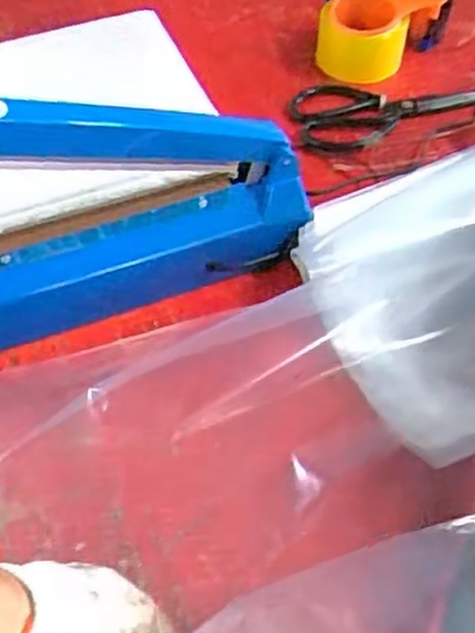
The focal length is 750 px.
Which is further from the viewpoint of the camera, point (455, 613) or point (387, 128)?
point (387, 128)

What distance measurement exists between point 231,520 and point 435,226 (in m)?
0.319

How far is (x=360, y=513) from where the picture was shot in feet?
1.762

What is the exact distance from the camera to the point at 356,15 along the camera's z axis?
884 millimetres

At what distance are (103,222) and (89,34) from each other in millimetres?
331

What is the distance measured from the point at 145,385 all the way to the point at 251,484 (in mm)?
119

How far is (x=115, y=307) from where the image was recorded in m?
0.662

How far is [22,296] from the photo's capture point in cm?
61.3

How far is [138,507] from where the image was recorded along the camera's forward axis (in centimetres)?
56.6

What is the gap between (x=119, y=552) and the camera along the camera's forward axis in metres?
0.549

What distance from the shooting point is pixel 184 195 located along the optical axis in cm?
64.1

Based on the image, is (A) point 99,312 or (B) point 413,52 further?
(B) point 413,52

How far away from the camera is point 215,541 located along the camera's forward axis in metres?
0.550

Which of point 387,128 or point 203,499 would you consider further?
point 387,128

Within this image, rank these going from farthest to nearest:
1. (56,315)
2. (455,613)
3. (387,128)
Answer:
(387,128) > (56,315) > (455,613)

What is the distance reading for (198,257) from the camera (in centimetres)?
66.2

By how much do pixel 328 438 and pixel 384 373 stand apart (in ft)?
0.233

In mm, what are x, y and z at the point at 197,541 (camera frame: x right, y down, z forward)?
(-29, 164, 551)

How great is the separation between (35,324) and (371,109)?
443 mm

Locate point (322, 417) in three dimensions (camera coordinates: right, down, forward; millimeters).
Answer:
(64, 77, 579)

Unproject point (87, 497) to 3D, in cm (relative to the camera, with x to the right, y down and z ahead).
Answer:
(-11.4, 13.8, 57.1)

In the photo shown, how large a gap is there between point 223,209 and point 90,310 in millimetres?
146

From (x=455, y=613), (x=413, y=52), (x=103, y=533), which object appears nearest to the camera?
(x=455, y=613)
